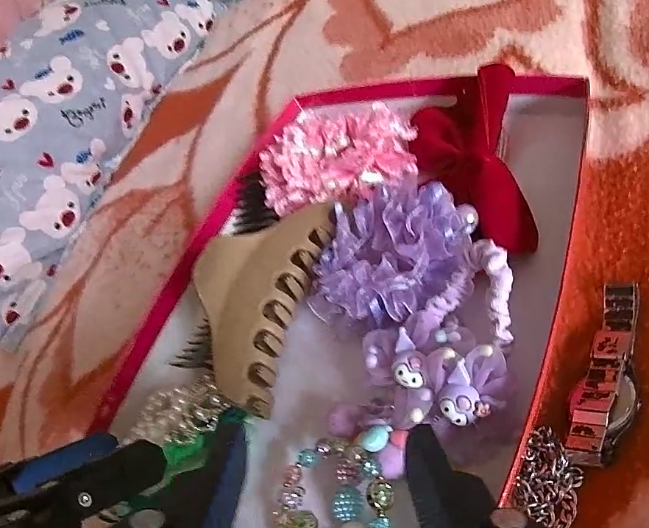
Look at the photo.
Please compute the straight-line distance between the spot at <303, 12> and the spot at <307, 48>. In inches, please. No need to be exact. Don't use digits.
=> three inches
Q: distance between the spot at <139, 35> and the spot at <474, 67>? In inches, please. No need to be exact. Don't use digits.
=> seventeen inches
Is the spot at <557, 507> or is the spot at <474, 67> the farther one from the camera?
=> the spot at <474, 67>
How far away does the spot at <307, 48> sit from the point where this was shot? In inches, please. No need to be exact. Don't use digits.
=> sixteen inches
